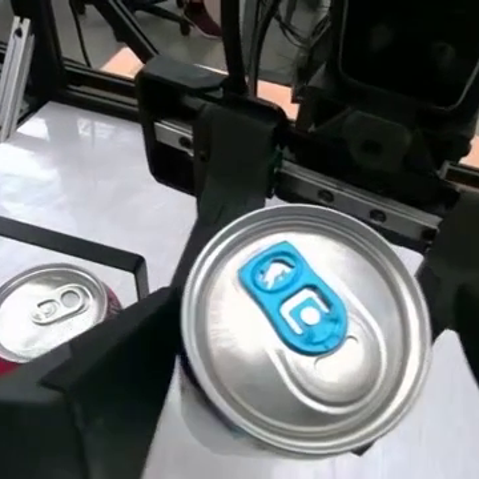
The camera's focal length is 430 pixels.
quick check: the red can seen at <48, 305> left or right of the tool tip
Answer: left
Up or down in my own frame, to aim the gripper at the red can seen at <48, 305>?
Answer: down
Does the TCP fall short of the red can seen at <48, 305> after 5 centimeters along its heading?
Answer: yes
